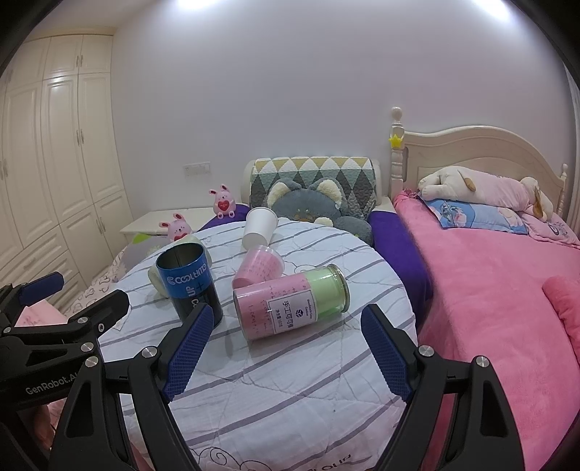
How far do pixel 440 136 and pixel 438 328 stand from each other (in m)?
1.015

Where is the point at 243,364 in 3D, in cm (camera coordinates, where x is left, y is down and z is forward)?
(4.8, 13.1, 22.5)

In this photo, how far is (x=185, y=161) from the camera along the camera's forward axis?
1.374 m

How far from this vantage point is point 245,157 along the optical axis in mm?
1271

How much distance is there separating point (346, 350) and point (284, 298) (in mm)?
93

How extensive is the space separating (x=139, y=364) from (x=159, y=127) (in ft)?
5.760

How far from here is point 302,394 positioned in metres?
0.187

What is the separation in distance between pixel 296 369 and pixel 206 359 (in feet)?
0.351

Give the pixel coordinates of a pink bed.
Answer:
(508, 290)

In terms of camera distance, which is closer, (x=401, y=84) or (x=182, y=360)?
(x=182, y=360)

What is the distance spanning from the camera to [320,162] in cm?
110.2

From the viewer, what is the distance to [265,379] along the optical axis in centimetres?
20.7

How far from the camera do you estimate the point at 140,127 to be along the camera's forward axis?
1.295 m

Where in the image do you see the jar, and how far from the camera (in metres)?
(290,308), 0.237 metres

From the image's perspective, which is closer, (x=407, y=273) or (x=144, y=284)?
(x=144, y=284)

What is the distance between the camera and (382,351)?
0.281ft

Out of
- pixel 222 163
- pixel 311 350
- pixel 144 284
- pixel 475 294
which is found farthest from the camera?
pixel 222 163

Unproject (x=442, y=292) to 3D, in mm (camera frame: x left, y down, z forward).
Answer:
(-426, 119, 494)

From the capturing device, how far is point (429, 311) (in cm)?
54.1
